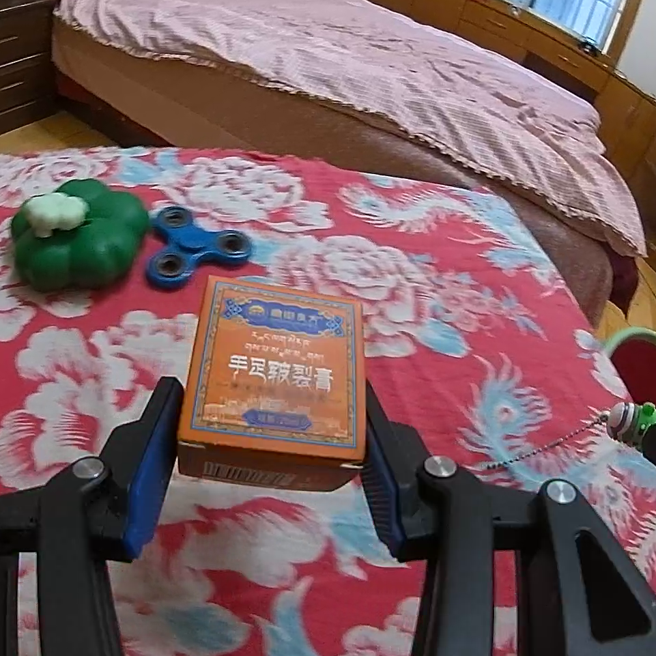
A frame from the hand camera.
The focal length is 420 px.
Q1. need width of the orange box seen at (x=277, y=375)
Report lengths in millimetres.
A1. 43

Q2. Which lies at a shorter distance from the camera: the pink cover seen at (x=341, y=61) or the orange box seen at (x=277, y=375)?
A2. orange box

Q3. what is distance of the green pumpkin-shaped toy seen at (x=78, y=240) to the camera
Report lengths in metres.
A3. 0.22

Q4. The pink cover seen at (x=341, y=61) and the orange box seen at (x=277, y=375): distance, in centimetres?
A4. 93

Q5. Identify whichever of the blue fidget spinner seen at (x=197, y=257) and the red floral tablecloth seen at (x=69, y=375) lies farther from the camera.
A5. blue fidget spinner

